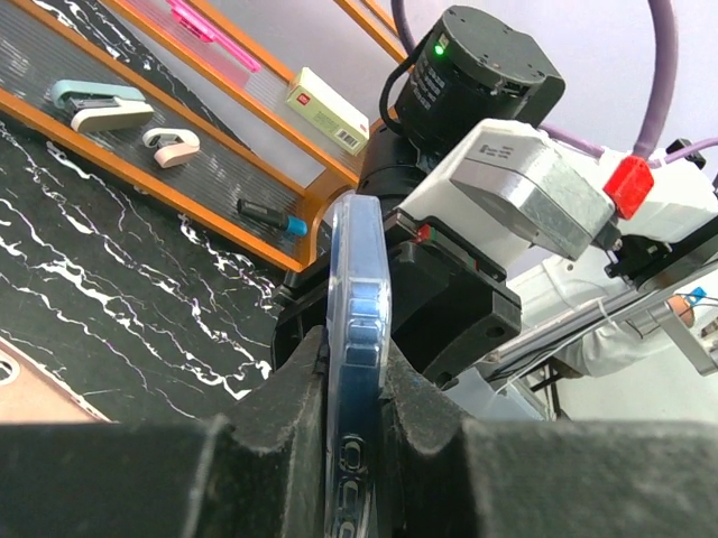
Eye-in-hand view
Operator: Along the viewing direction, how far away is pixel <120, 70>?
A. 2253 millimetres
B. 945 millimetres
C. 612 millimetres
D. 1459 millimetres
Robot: C.
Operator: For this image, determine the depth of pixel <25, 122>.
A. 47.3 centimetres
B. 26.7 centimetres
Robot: A.
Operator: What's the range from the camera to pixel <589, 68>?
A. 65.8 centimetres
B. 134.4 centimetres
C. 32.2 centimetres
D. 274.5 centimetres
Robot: A.
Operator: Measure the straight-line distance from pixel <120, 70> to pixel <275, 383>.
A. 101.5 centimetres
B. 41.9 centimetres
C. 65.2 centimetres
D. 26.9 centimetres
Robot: C.
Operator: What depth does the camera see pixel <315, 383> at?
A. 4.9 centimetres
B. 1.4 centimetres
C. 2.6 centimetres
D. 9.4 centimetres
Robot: D.
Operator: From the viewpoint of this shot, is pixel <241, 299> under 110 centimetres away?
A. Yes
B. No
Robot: A.
